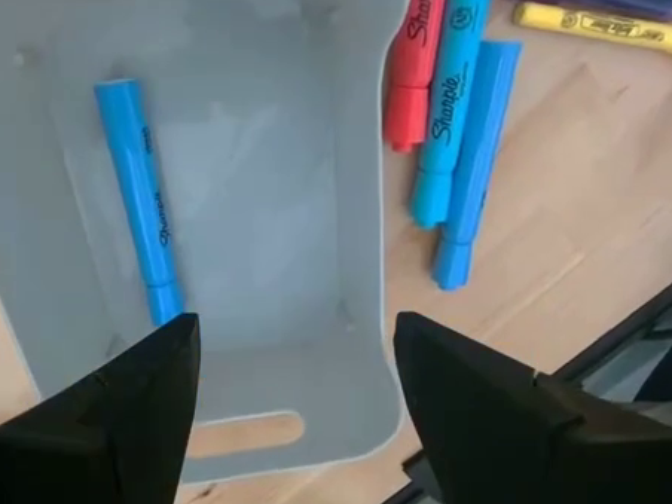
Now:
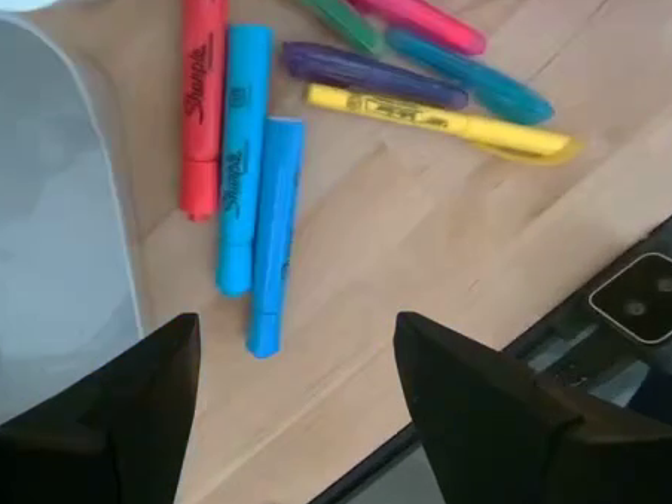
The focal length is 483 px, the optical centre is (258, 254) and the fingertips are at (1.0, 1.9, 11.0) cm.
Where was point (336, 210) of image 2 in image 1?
[530, 138]
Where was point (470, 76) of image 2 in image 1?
out of view
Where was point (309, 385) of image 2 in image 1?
[484, 319]
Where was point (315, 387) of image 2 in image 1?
[489, 320]
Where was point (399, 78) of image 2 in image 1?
out of view
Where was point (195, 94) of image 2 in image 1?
[421, 16]
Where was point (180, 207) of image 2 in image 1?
[385, 137]
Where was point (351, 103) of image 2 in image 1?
[567, 20]
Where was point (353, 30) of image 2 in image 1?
out of view
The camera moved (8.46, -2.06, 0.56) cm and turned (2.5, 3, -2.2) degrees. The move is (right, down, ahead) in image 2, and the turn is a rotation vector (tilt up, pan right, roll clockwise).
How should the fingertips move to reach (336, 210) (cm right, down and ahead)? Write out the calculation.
Match in image 1: (530, 138)
Lens distortion: small
With the camera's turn undone = (530, 138) rotated by (-2.5, -3, 2.2) degrees = (499, 173)
Parallax in x = 499 - 336 = 163 px
Pixels from centre = 499 - 258 = 241 px
Depth = (focal length * move right - pixels from centre * move ahead) / parallax = (483 * 8.46 - 241 * 0.56) / 163 = (4086.18 - 134.96) / 163 = 3951.22 / 163 = 24.2 cm
Right of the camera = (x - centre x) * depth / focal length = (336 - 258) * 24.2 / 483 = 3.9 cm
Down from the camera = (y - centre y) * depth / focal length = (210 - 254) * 24.2 / 483 = -2.2 cm
Offset = (right, down, depth) - fingertips = (3.9, -2.2, 24.2) - (1.0, 1.9, 11.0) = (2.9, -4.1, 13.2) cm
Between the fingers? no
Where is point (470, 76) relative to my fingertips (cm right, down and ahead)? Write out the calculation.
Match in image 1: out of view, so can't triangulate
Depth by eye: about 21.3 cm
Right of the camera: about 9.5 cm
Down from the camera: about -7.9 cm
Offset = (right, down, depth) - fingertips = (9.5, -7.9, 21.3) - (1.0, 1.9, 11.0) = (8.5, -9.8, 10.3) cm
Between the fingers? no
